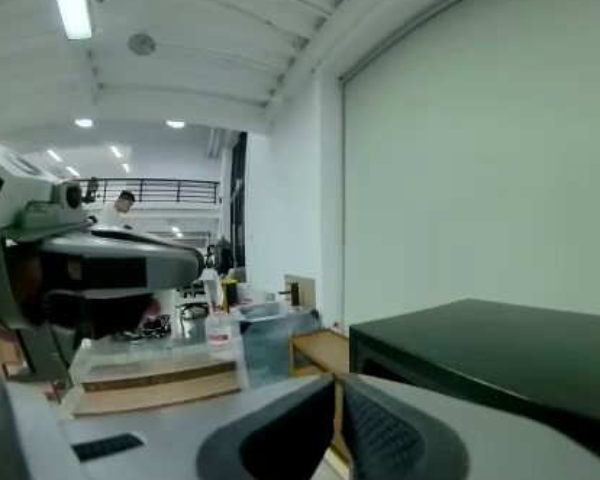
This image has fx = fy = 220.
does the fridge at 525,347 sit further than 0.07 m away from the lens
yes
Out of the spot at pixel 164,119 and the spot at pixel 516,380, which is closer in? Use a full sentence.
For the spot at pixel 164,119 versus the spot at pixel 516,380, closer to the camera is the spot at pixel 516,380.
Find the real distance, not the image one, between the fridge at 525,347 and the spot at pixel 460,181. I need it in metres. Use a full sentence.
The direct distance between the fridge at 525,347 and the spot at pixel 460,181 works out to 0.90 m.
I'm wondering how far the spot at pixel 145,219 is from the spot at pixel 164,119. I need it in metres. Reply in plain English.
Straight-line distance, the spot at pixel 164,119 to the spot at pixel 145,219: 4.94 m.
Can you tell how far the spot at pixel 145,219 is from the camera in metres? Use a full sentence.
The spot at pixel 145,219 is at a depth of 6.07 m.
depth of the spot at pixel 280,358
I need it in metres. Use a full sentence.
The spot at pixel 280,358 lies at roughly 1.27 m from the camera.
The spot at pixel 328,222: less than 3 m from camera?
yes
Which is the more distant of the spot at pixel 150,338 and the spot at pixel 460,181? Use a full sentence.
Depth comparison of the spot at pixel 150,338 and the spot at pixel 460,181: the farther is the spot at pixel 150,338.
